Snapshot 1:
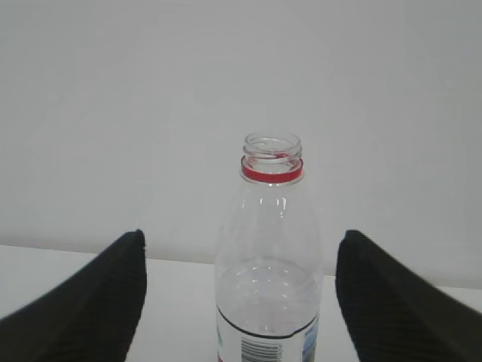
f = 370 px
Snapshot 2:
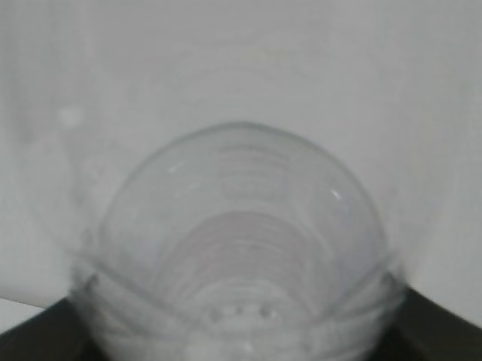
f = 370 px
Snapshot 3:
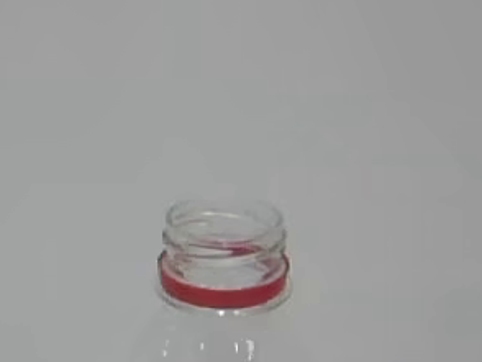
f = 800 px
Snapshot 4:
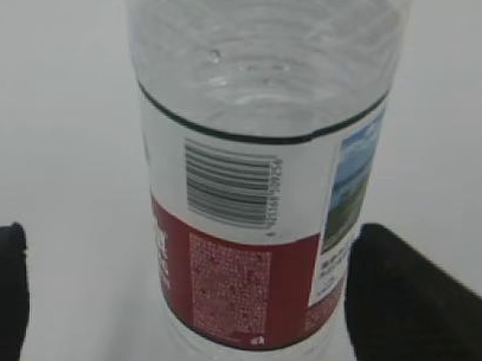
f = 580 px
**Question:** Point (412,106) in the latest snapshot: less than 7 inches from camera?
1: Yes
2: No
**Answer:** 2: No

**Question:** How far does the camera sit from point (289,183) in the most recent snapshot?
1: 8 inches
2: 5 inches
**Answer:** 2: 5 inches

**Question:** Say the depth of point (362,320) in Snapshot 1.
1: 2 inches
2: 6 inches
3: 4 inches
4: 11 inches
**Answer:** 3: 4 inches

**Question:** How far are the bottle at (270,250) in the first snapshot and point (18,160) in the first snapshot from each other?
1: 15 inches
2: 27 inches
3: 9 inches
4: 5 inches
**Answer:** 1: 15 inches

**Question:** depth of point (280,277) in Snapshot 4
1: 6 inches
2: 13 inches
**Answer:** 1: 6 inches

